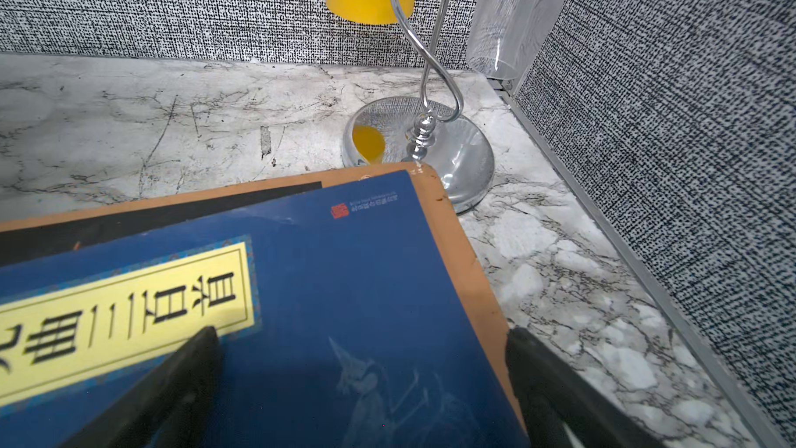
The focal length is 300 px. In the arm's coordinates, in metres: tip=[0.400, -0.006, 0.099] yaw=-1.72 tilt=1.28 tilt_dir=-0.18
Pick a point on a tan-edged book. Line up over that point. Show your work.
Tan-edged book: at (459, 238)
Where the gripper would land: (367, 350)
Offset right in the image ≈ 0.038 m
Offset up in the image ≈ 0.041 m
Image right, in the arm's axes = (cos(yaw), sin(yaw)) = (cos(-1.72), sin(-1.72)) = (-0.149, -0.989)
Image up, in the arm's axes = (-sin(yaw), cos(yaw)) = (0.989, -0.149)
Move = offset right × image right + offset up × image up = 0.038 × (-0.149, -0.989) + 0.041 × (0.989, -0.149) = (0.035, -0.044) m
Target = tip + move = (0.400, -0.006) + (0.035, -0.044) = (0.435, -0.050) m
Length of the move = √(0.035² + (-0.044)²) = 0.056 m
Lined up already (within 0.02 m)? 0.056 ≥ 0.02, so no
